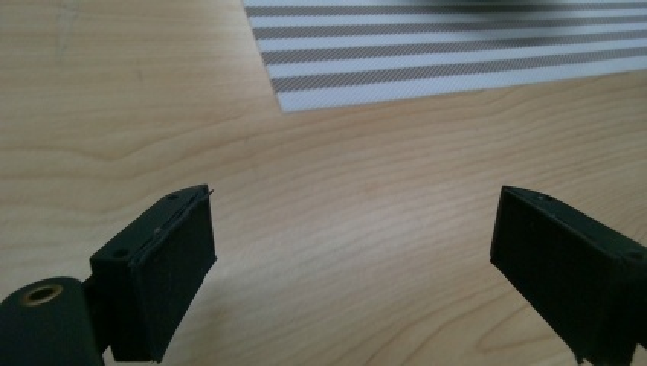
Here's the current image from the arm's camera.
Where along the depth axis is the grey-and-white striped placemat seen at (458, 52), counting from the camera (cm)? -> 23.6 cm
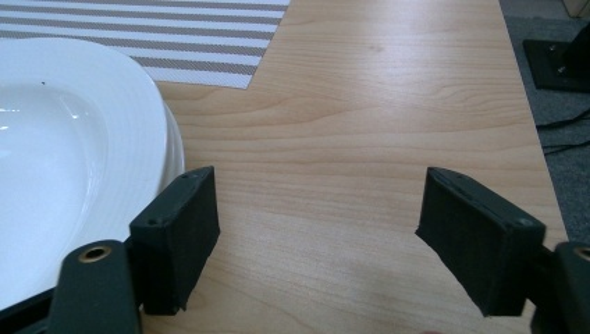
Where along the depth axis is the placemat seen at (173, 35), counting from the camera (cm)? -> 25.9 cm
